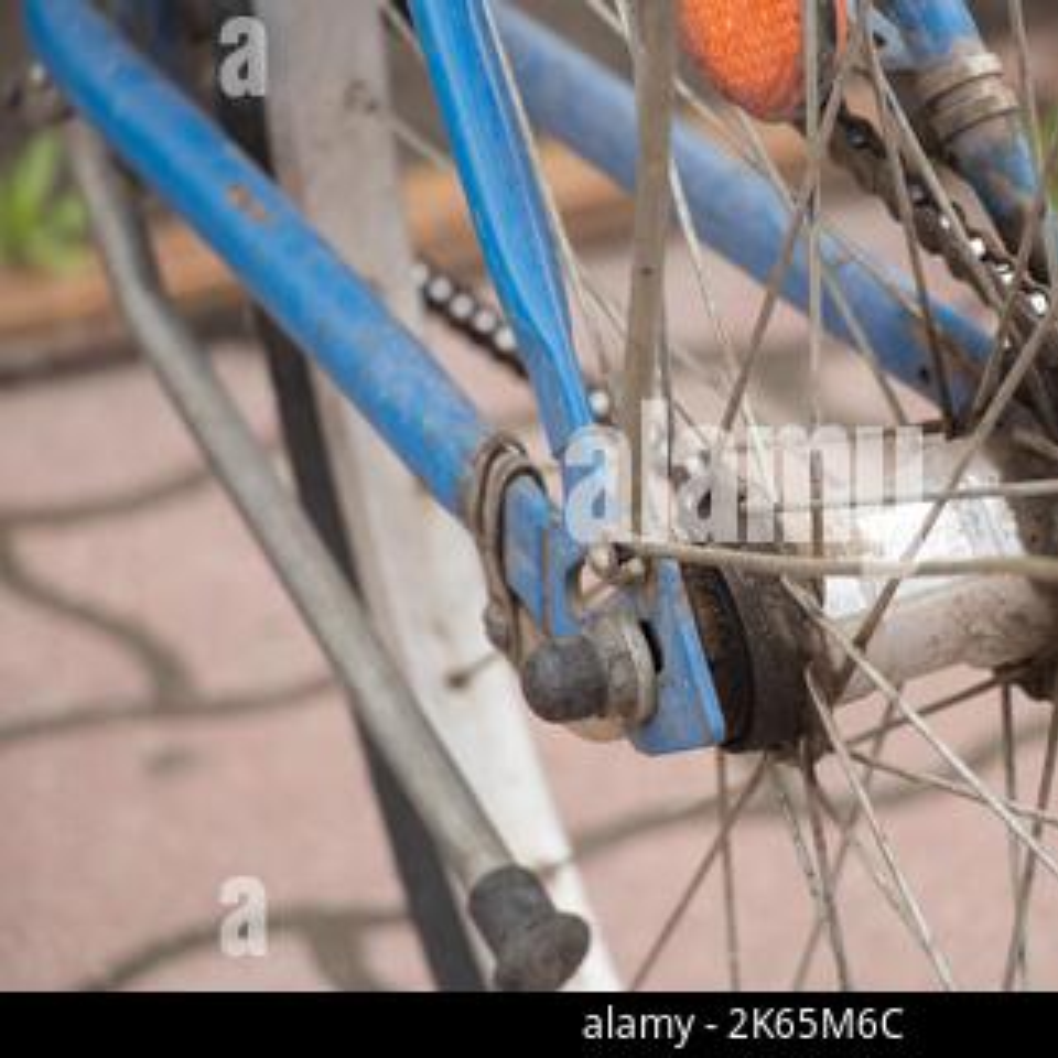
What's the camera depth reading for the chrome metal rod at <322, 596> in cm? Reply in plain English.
That's 87.8cm.

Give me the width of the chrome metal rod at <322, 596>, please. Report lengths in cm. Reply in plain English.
The chrome metal rod at <322, 596>: about 1.0cm.

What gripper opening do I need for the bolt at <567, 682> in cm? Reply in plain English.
It's about 1.6cm across.

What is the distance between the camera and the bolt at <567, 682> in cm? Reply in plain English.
76.6cm from the camera.

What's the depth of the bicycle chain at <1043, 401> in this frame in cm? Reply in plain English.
The depth is 78.0cm.

